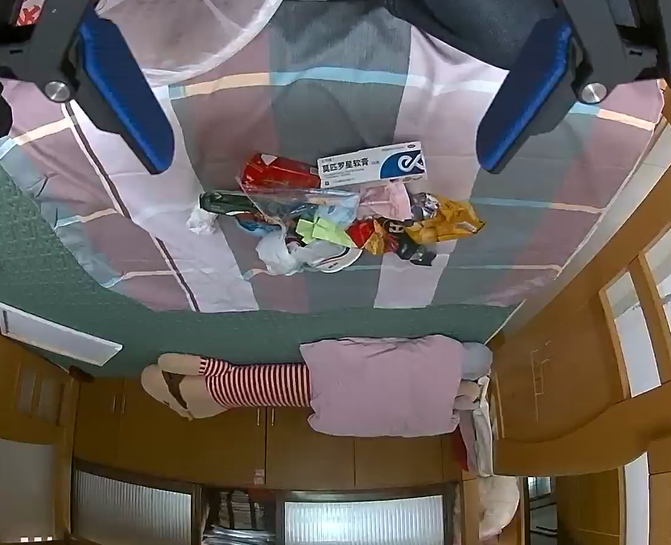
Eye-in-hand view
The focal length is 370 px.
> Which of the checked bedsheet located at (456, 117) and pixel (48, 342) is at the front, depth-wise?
The checked bedsheet located at (456, 117) is in front.
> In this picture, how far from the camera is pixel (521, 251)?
Estimated at 665 mm.
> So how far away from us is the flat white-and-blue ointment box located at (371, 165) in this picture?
Roughly 444 mm from the viewpoint.
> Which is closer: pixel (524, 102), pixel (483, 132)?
Looks like pixel (524, 102).
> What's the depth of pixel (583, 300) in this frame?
About 680 mm from the camera.
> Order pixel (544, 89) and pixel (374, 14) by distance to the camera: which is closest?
Going with pixel (544, 89).
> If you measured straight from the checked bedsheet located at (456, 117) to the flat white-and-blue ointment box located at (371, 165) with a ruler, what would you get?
About 122 mm, straight-line.
